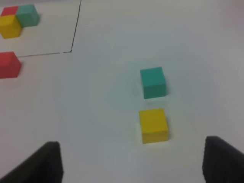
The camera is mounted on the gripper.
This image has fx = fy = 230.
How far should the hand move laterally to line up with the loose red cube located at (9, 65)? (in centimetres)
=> left: 20.5 cm
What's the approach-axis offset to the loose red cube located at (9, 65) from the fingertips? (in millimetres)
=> around 333 mm
